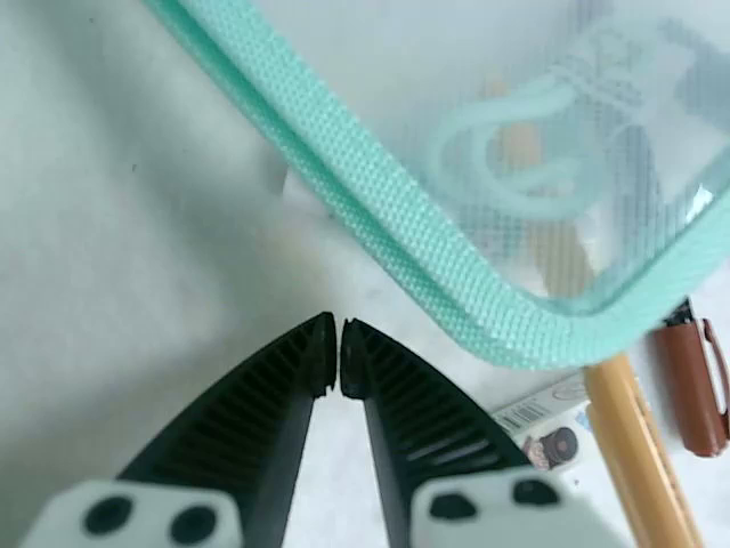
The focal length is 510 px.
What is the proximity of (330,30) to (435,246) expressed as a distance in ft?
0.247

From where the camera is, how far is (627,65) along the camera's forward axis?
165 mm

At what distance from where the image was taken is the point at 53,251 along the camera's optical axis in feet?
0.482

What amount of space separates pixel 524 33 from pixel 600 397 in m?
0.111

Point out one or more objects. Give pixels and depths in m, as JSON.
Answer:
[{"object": "yellow pen", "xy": [639, 446], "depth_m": 0.134}]

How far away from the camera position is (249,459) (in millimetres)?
90

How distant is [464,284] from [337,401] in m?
0.062

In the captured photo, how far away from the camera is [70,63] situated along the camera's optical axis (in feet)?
0.497

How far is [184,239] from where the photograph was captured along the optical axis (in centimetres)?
15.3

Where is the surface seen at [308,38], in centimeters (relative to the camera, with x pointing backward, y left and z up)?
(-14.9, 2.0, 6.8)

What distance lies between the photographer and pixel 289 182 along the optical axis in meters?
0.160

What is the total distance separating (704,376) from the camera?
15.9 centimetres

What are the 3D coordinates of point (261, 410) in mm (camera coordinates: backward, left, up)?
(-102, 23, -27)

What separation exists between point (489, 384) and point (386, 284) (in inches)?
1.78

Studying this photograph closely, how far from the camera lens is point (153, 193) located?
0.153 metres
